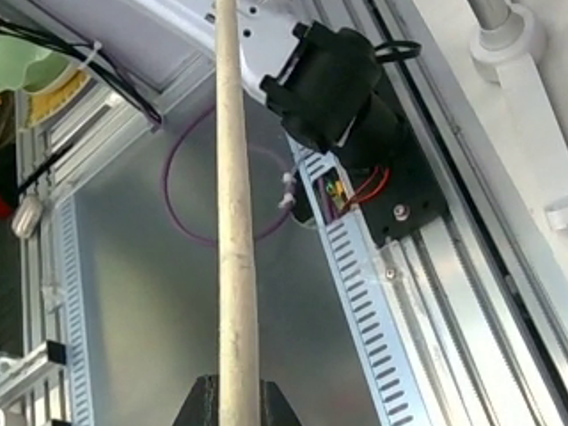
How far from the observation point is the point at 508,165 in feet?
1.89

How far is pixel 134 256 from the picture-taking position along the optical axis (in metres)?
0.84

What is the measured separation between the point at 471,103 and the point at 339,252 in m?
0.17

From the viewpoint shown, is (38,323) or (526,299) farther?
(38,323)

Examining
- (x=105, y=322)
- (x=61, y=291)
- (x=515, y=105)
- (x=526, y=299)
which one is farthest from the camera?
(x=61, y=291)

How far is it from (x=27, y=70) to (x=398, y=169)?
65.6 cm

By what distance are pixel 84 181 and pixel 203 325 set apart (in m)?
0.36

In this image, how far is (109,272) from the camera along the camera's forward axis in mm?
856

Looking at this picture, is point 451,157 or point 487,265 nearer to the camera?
point 487,265

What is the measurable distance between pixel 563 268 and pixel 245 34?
294mm

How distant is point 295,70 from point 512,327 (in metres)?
0.25

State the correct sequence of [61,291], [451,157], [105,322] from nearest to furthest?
1. [451,157]
2. [105,322]
3. [61,291]

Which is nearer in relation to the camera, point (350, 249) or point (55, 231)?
point (350, 249)

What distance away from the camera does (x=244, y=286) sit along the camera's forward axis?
12.2 centimetres

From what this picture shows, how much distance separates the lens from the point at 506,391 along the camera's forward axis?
499mm

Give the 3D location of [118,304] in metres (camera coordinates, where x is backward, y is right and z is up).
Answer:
(-0.820, -0.199, -0.110)

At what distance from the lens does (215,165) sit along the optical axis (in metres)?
0.81

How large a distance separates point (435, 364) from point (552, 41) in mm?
283

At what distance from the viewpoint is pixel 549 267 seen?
52.2 cm

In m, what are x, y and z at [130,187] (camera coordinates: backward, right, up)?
(-0.900, -0.199, 0.032)

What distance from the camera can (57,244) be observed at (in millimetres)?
953

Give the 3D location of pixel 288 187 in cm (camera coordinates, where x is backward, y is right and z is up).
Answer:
(-71.1, 0.4, 2.4)

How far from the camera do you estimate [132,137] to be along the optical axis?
3.077ft
